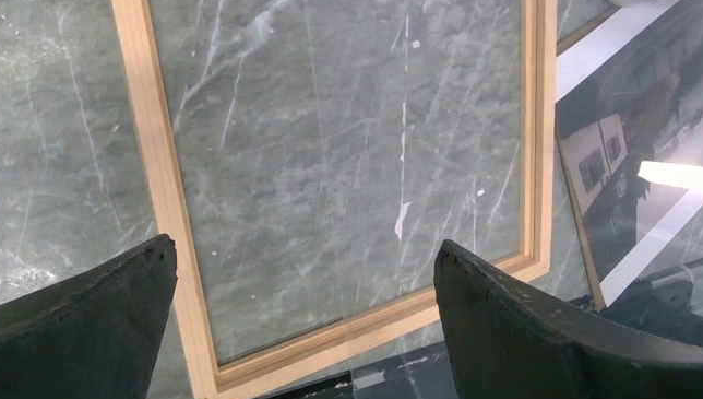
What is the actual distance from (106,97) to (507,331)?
24.6 centimetres

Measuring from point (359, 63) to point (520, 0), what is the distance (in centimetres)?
16.5

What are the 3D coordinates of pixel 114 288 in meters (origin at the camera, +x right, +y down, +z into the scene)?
(-0.053, 0.020, 0.102)

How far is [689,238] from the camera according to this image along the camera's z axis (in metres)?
0.624

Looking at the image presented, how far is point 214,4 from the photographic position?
0.896ft

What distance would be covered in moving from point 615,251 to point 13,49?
22.65 inches

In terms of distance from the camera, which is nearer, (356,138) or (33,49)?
(33,49)

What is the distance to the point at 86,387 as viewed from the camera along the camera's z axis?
0.299ft

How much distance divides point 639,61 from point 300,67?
0.375 metres

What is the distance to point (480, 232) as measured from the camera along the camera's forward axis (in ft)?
1.405

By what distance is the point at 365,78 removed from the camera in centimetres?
33.5

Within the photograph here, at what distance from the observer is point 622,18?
18.10 inches

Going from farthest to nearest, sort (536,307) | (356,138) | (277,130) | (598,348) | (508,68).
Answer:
1. (508,68)
2. (356,138)
3. (277,130)
4. (536,307)
5. (598,348)

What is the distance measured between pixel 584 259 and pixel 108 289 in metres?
0.516

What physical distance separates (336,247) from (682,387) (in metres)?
0.307

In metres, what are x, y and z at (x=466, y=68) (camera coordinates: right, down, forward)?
(0.092, -0.105, 0.381)

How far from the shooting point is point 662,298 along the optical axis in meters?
0.619

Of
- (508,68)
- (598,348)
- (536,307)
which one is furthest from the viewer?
(508,68)

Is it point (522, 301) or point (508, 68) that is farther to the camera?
point (508, 68)

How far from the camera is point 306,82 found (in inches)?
12.34

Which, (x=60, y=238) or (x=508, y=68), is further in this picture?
(x=508, y=68)

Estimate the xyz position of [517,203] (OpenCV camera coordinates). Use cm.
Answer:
(15.4, 0.4, 44.5)

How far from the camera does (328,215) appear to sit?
1.128 feet
